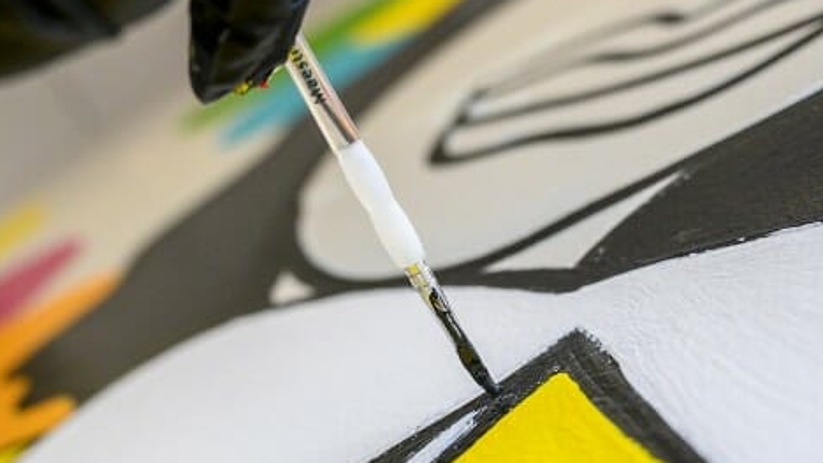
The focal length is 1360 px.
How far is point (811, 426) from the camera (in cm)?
27.5
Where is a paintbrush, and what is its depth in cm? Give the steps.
Pixel: (380, 201)
Endpoints: (294, 43), (495, 395)
Apparent size = √((495 - 294)² + (395 - 43)²) = 405 px
Real size ≈ 10.0 cm
Distance from the camera = focal length · real size / apparent size = 1360 · 10.0 / 405 = 33.6 cm
